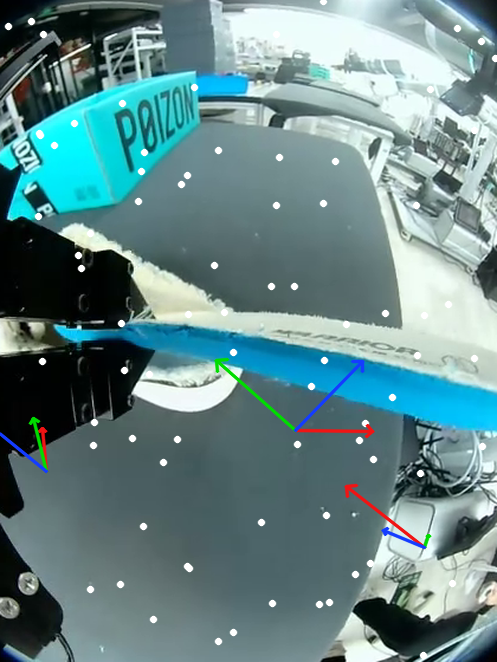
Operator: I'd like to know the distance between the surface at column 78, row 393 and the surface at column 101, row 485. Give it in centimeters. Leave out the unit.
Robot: 14.0
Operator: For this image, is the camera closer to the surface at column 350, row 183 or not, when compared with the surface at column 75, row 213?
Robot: no
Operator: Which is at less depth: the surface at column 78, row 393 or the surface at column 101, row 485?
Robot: surface at column 78, row 393
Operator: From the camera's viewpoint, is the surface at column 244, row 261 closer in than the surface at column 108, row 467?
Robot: no
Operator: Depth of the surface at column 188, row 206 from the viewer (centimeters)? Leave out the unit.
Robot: 27.9
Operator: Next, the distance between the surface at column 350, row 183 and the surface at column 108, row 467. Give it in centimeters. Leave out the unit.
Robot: 48.0
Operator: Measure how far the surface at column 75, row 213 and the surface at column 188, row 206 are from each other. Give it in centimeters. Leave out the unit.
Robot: 19.1
